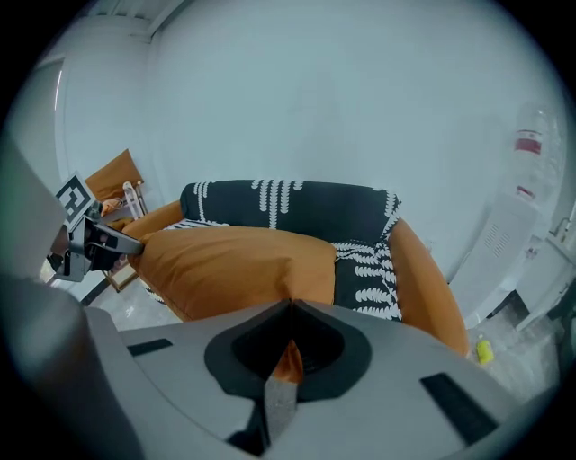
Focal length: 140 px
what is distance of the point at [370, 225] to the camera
Roughly 60.5 cm.
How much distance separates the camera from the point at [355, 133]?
The camera is 51.8 cm from the point at [355, 133].
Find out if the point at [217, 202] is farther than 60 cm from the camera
Yes.
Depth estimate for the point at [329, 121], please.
That's 52.8 cm.
